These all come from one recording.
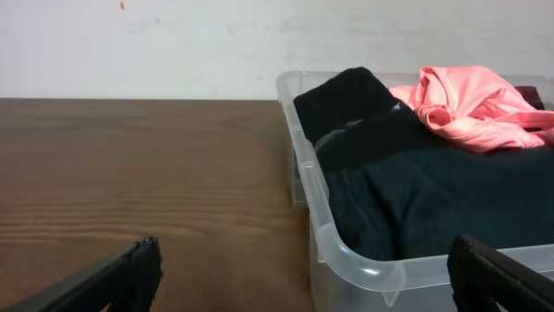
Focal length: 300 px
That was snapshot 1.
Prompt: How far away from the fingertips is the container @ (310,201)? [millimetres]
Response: 81 mm.

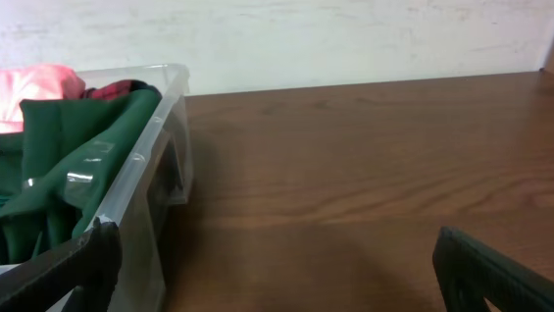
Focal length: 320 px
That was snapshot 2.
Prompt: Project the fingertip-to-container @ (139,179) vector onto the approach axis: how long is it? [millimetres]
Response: 96 mm.

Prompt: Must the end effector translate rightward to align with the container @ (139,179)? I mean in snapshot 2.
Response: No.

